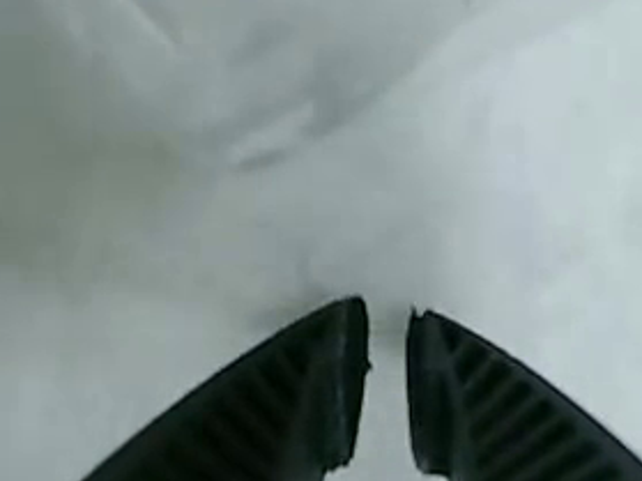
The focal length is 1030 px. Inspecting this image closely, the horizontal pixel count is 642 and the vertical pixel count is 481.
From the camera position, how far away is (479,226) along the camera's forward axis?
12.9 centimetres

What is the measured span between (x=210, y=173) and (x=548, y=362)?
0.051 meters

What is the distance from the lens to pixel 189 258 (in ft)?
0.449

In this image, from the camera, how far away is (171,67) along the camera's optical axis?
4.94 inches

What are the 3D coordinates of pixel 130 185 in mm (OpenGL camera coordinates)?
(-24, 7, -133)

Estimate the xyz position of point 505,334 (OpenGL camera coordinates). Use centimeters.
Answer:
(2.4, -1.3, -13.5)

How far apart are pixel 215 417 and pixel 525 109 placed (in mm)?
50

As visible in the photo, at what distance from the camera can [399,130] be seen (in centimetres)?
12.5

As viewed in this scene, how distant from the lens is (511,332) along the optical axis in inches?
5.31

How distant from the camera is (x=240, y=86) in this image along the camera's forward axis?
125 millimetres

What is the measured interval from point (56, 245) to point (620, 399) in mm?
77

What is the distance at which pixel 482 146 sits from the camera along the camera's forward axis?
12.4 centimetres

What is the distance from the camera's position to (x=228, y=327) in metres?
0.140

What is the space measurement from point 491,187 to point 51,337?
63 millimetres

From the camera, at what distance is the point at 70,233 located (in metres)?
0.137

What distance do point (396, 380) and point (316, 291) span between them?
1.7 cm

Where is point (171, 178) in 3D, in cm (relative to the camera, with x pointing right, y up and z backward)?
(-1.8, 0.8, -13.2)

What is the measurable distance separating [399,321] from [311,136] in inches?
1.09
